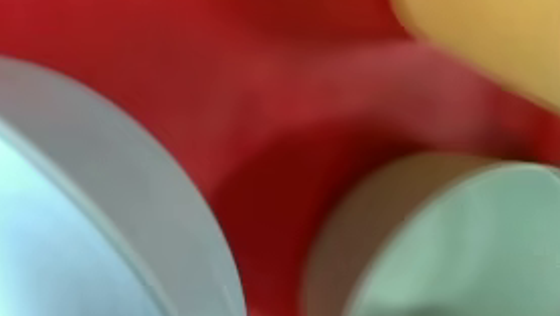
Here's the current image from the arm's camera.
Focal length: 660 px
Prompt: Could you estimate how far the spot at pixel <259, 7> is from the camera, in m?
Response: 0.208 m.

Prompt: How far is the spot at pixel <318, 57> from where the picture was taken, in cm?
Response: 22.5 cm.

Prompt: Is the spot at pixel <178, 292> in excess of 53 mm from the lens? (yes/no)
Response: Yes.

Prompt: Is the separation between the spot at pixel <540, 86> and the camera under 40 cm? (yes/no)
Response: Yes.

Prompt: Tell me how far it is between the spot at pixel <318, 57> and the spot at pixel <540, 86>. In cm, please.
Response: 7.4 cm.

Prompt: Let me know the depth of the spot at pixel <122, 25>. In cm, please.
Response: 18.9 cm.

